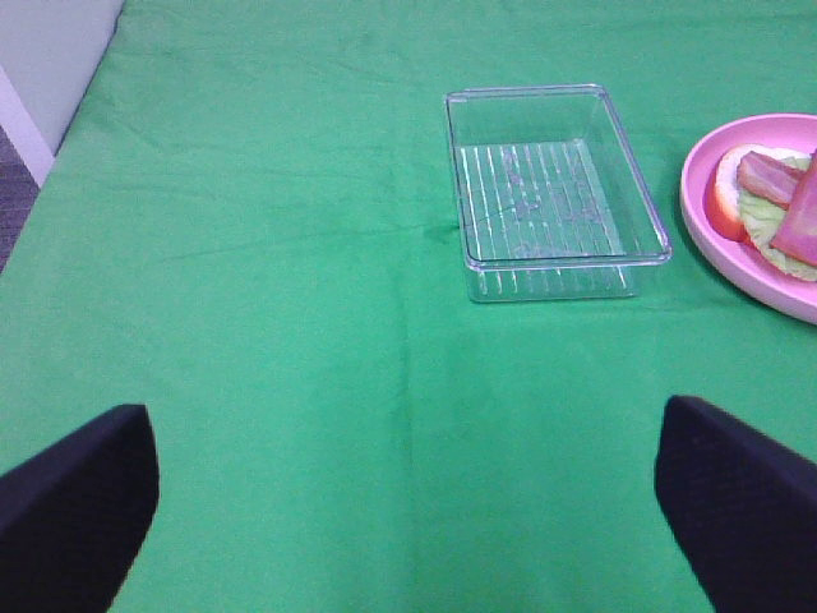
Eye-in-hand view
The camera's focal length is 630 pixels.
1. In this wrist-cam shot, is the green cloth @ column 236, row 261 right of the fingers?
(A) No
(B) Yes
(A)
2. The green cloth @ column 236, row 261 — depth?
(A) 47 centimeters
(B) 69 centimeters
(A)
